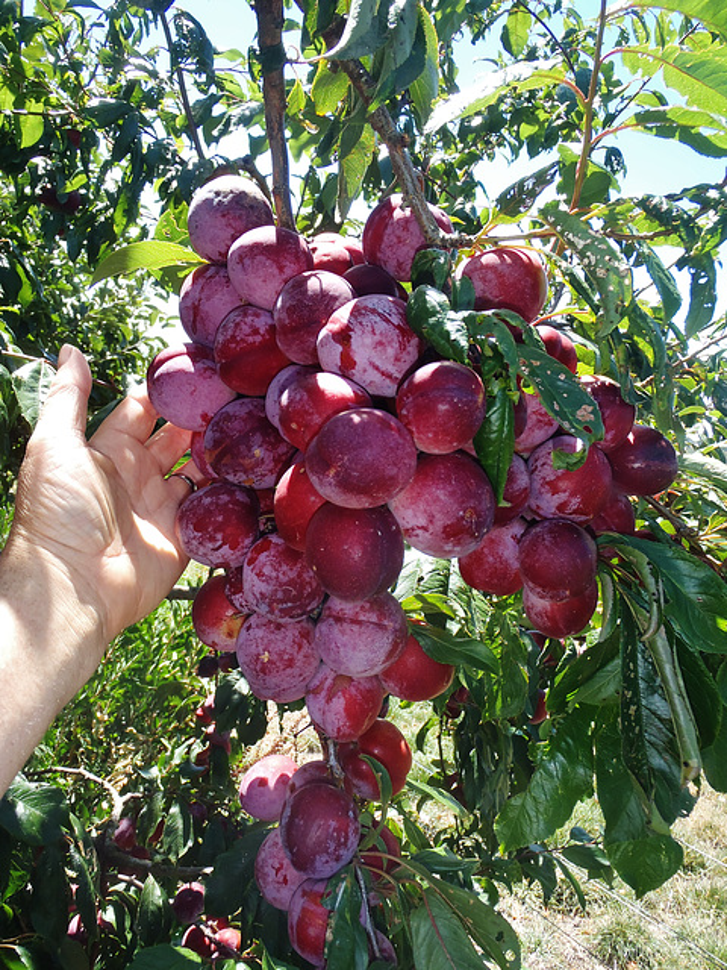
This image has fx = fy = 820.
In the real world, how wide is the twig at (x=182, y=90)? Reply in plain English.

My estimate is 0.4 centimeters.

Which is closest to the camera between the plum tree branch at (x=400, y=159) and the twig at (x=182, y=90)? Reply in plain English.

Closer: the plum tree branch

